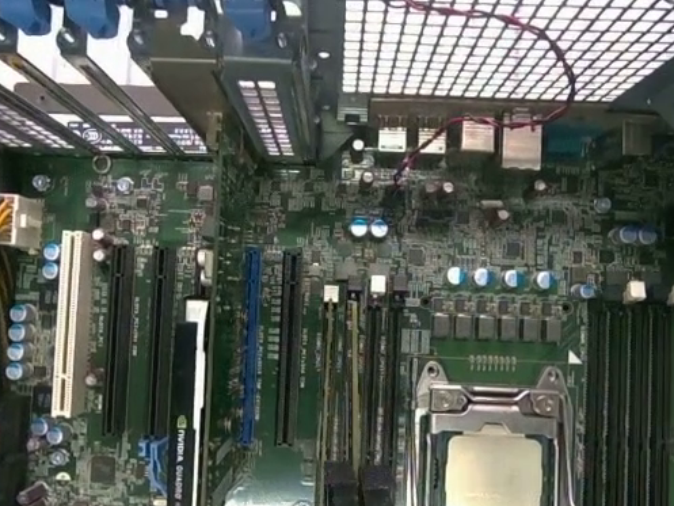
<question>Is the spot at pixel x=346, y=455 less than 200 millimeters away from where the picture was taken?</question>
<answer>No.</answer>
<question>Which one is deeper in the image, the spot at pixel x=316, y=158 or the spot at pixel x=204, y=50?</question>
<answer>The spot at pixel x=316, y=158.</answer>
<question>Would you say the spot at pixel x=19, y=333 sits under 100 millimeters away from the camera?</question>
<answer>No.</answer>
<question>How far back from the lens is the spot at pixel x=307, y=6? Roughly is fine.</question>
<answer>151 millimeters.</answer>
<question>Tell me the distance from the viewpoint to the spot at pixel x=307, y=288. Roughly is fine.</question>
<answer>255 millimeters.</answer>
